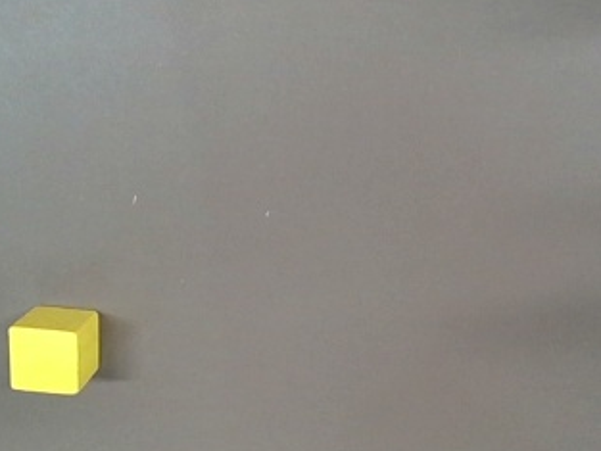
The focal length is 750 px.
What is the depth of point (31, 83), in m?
0.527
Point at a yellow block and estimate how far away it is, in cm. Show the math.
Pixel: (54, 340)
Opposite edges: (10, 351), (98, 351)
Apparent size = 98 - 10 = 88 px
Actual size ≈ 6.1 cm
Distance from the camera = focal length × actual size / apparent size = 750 × 6.1 / 88 = 52.0 cm
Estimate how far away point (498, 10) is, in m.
0.514
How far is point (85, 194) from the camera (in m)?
0.548
